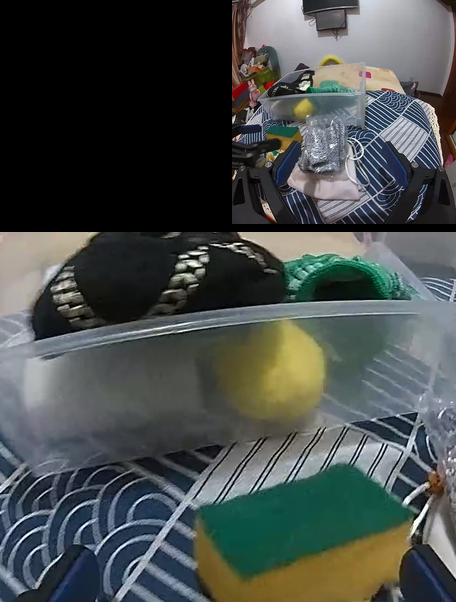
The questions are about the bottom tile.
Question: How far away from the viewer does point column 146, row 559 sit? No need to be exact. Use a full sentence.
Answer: The distance between the lens and point column 146, row 559 is 147 millimeters.

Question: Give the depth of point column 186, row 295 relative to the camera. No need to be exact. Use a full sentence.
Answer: Judging by eye, point column 186, row 295 is 110 millimeters from the camera.

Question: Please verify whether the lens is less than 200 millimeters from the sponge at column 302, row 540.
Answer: Yes

